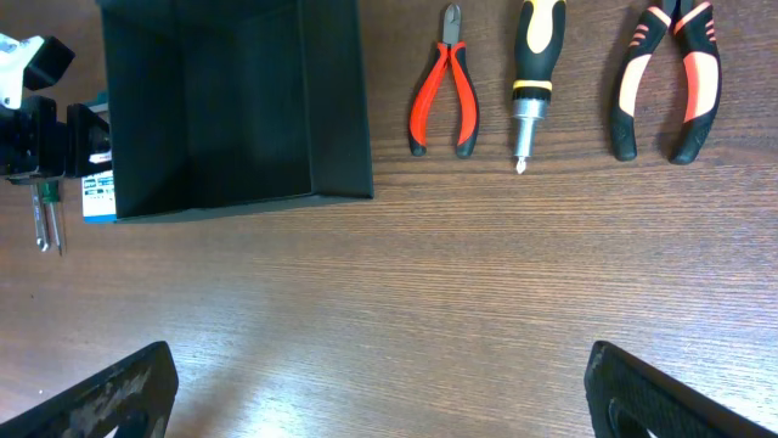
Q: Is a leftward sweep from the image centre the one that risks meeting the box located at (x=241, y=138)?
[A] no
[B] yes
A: B
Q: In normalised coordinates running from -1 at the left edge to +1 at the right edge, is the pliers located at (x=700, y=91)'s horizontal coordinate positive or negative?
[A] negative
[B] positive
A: B
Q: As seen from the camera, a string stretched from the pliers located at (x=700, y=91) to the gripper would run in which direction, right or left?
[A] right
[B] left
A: B
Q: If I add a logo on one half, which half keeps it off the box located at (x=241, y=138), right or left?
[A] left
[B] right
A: B
